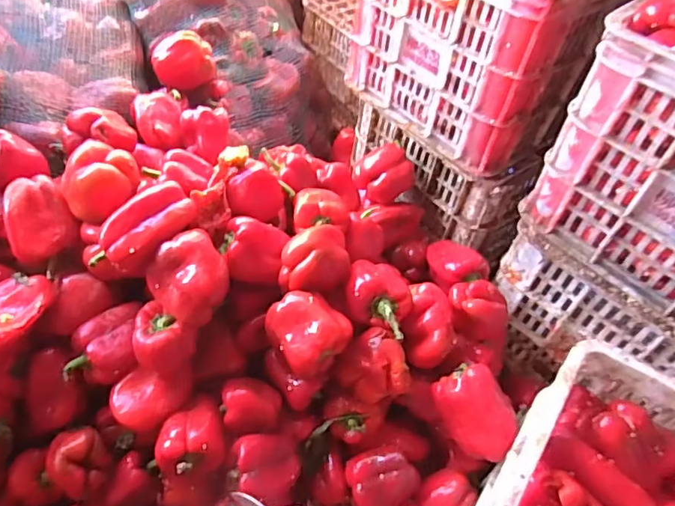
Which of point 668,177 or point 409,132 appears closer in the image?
point 668,177

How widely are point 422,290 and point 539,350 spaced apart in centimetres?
23.6

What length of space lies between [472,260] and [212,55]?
0.601 m

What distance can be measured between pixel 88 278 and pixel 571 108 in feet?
2.156

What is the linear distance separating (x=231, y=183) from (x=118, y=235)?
190mm

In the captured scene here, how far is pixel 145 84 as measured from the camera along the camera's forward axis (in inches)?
37.84

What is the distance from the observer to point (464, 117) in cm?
79.5

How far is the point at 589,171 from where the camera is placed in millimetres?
665

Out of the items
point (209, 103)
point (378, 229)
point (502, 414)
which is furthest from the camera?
point (209, 103)

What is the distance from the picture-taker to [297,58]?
1075mm

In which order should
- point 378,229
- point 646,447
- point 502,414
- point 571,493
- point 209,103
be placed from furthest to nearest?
point 209,103 > point 378,229 > point 502,414 > point 646,447 > point 571,493

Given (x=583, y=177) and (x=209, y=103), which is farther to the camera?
(x=209, y=103)

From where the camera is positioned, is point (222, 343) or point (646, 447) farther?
point (222, 343)

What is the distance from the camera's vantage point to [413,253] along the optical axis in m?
0.933

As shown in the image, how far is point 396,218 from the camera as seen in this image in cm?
89.6

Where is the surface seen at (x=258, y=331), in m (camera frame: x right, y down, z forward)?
(-0.113, 0.110, 0.736)

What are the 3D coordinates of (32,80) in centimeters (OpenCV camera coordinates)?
(-51.3, -29.1, 80.6)

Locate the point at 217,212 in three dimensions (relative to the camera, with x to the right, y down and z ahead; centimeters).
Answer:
(-17.3, -5.9, 72.8)

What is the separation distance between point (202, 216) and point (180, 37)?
39.6 centimetres

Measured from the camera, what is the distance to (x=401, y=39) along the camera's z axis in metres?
0.809

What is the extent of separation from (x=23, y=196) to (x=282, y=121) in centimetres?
52.7

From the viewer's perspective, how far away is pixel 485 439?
2.324 feet

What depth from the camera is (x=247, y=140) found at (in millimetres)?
988
